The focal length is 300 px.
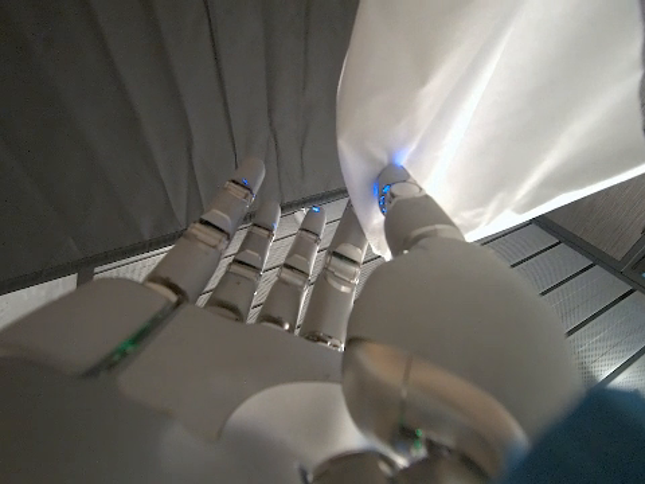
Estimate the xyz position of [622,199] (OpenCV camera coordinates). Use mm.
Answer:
(1608, -206, 1654)

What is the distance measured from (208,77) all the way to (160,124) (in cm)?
12.5

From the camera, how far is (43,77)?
0.469 m

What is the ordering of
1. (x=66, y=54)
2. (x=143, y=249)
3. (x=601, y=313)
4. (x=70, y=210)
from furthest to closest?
1. (x=601, y=313)
2. (x=143, y=249)
3. (x=70, y=210)
4. (x=66, y=54)

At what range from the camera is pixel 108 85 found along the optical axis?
0.512 meters

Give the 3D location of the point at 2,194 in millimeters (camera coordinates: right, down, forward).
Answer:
(-562, -77, 519)

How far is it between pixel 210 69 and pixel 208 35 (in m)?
0.049

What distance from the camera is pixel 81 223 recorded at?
0.607m

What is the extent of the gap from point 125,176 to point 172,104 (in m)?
0.166

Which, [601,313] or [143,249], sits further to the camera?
[601,313]

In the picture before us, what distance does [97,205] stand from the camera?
0.601 m

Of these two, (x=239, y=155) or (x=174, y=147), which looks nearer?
(x=174, y=147)

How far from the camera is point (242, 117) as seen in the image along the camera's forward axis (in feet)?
2.119

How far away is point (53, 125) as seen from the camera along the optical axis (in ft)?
1.657

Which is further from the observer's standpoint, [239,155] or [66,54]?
[239,155]

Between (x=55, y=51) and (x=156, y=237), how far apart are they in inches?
13.76

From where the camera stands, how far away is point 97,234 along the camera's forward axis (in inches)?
24.86

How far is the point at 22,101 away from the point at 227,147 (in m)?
0.327

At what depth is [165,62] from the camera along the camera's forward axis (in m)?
0.534

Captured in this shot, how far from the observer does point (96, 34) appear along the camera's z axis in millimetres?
473

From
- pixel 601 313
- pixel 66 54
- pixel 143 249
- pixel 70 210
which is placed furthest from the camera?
pixel 601 313

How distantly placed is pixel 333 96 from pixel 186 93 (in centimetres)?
32.3

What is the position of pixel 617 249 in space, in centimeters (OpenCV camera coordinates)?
(167.4, 4.2, 174.4)
